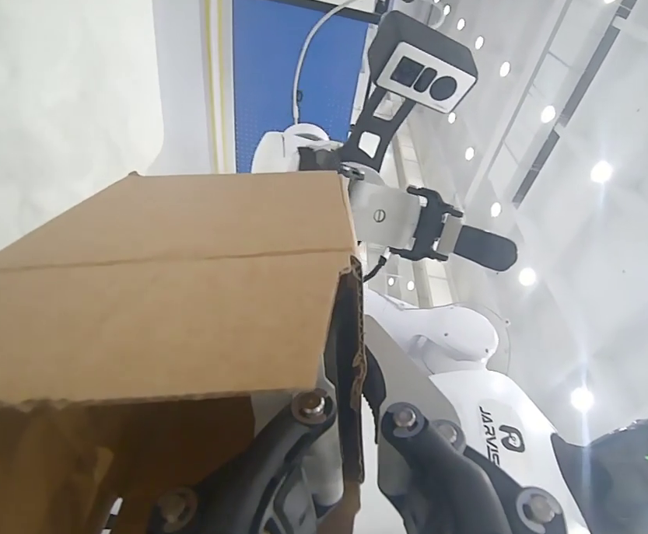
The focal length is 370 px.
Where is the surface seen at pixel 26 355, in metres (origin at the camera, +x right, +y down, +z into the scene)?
(-0.053, 0.016, 0.067)

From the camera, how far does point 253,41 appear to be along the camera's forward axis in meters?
2.881

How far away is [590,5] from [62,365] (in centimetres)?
661.1

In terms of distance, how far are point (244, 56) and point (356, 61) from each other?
81.7 cm

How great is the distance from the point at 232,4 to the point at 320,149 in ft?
9.820

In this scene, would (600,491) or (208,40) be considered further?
(208,40)

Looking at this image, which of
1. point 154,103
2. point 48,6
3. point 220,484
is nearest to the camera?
point 220,484

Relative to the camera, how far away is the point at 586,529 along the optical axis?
1.237 ft

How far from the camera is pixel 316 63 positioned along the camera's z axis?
9.660ft

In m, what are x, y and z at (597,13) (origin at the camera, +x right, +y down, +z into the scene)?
(3.370, -3.178, 4.539)

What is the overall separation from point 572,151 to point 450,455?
19.621 ft

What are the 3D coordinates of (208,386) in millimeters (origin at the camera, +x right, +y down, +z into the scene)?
(-18, 19, 58)

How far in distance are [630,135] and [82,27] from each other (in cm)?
562.2

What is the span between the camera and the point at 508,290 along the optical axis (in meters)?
5.298

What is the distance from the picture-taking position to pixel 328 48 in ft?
9.449

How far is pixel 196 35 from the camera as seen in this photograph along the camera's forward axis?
8.715 ft

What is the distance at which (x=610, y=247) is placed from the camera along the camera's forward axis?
4244 mm

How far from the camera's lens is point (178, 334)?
0.069 meters

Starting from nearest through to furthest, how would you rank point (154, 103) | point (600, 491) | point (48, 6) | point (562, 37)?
point (48, 6)
point (600, 491)
point (154, 103)
point (562, 37)

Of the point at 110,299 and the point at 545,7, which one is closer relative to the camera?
the point at 110,299

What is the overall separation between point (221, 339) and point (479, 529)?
5.6cm

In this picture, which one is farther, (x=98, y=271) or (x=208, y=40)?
(x=208, y=40)

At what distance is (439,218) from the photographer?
24.8 cm
